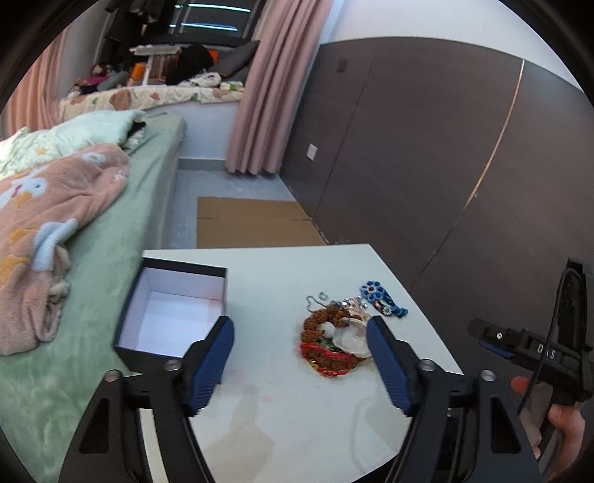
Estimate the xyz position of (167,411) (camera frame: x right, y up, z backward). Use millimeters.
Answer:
(-40, -46, -49)

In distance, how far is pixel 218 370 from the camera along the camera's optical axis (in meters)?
0.086

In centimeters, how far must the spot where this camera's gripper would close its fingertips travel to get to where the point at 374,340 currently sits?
4.8

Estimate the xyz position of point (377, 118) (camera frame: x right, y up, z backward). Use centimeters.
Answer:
(34.0, 60.6, -81.7)

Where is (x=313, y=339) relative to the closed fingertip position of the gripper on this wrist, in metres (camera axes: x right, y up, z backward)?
(0.017, -0.056, -0.118)

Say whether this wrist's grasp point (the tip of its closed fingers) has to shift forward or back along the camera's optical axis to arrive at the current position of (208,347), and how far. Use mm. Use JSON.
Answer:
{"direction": "back", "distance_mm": 48}

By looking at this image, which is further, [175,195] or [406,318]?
[175,195]

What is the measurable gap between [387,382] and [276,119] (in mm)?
1657

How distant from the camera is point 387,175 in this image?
2.680 ft

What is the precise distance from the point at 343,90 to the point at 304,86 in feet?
1.668

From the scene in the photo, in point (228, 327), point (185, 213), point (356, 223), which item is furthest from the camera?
point (185, 213)

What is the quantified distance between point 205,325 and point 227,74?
178.4cm

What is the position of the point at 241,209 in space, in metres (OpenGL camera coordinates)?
(-0.325, 0.279, -1.254)

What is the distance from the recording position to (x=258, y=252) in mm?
364

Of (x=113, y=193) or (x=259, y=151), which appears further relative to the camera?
(x=259, y=151)

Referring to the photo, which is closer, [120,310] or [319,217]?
[120,310]

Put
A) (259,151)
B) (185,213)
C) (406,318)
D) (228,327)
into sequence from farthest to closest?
(259,151) → (185,213) → (406,318) → (228,327)

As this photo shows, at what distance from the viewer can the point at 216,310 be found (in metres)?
0.259

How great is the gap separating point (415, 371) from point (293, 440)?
0.173m

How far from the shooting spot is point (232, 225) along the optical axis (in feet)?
3.643

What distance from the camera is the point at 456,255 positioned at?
58.5 cm

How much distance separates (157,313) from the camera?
0.737ft

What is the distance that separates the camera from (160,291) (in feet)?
0.801

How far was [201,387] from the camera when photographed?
69 millimetres

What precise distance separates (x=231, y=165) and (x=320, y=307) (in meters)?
1.438

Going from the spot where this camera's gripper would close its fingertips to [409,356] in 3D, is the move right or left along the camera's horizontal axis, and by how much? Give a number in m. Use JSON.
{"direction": "right", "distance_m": 0.044}

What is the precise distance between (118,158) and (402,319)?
0.757 meters
